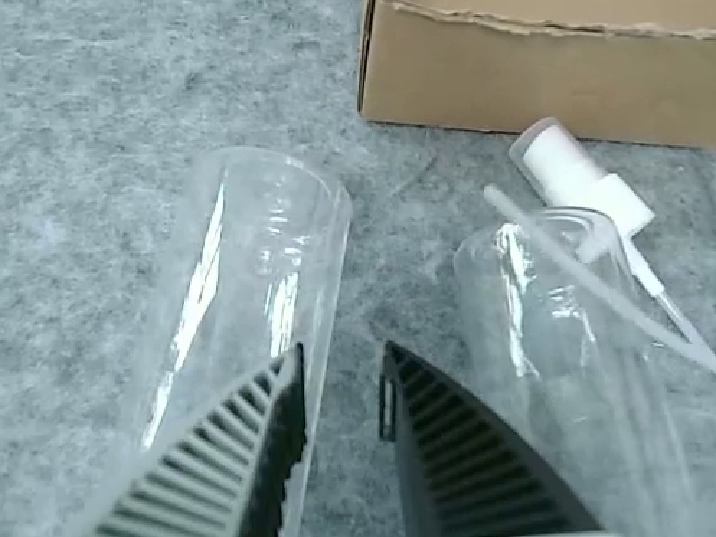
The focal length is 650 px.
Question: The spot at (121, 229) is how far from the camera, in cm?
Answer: ~20.1 centimetres

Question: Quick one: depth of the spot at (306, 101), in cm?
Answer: ~22.3 centimetres

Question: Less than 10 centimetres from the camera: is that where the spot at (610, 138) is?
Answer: no

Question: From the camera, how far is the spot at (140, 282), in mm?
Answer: ~194 millimetres

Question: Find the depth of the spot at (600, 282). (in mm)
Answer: ~182 millimetres

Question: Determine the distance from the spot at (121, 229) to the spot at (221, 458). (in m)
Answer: ~0.121 metres

